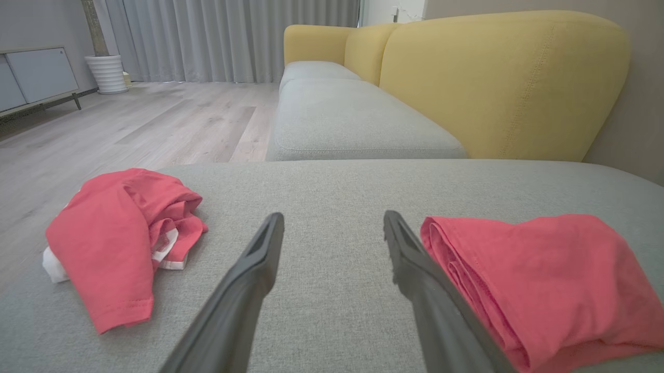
the spot at (207,61) observed depth (metres): 3.3
the spot at (137,63) observed depth (metres): 3.2
the spot at (306,249) observed depth (metres): 0.3
the spot at (404,238) observed depth (metres): 0.1
the spot at (214,135) observed depth (metres): 1.6
the spot at (234,247) observed depth (metres): 0.3
